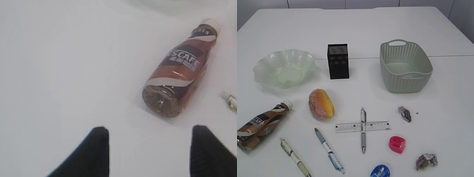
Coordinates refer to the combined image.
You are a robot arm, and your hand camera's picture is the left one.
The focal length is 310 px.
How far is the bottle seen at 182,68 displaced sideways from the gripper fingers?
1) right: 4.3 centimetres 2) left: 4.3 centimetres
1
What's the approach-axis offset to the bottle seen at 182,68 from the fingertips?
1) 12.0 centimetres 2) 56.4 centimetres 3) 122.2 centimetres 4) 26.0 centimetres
4
